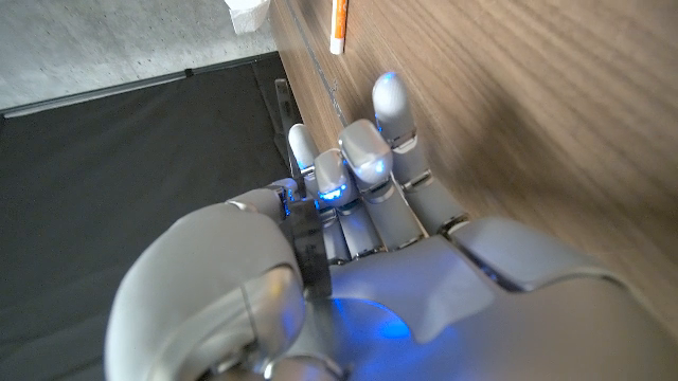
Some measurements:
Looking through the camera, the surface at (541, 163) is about 0.12m away.
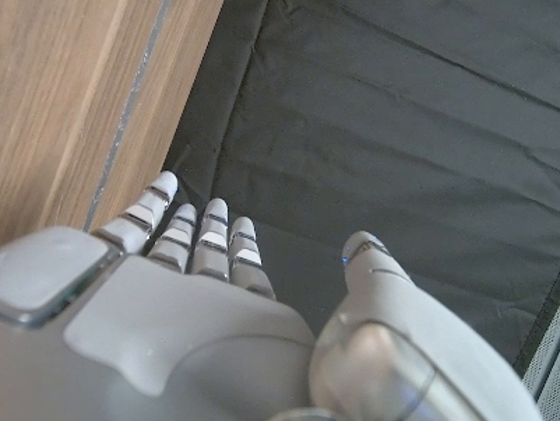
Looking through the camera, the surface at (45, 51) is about 0.15m away.
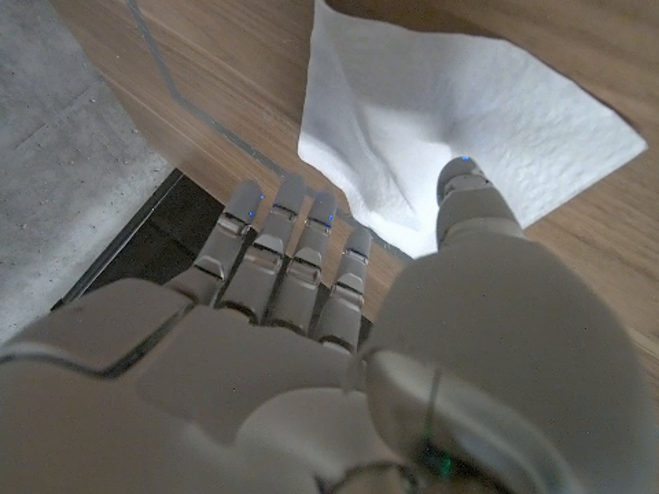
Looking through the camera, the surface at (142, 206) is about 0.61m away.
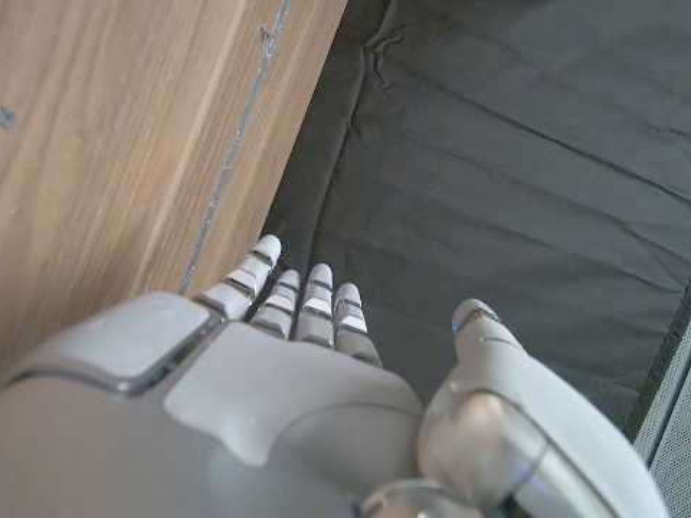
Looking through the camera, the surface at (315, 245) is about 0.60m away.
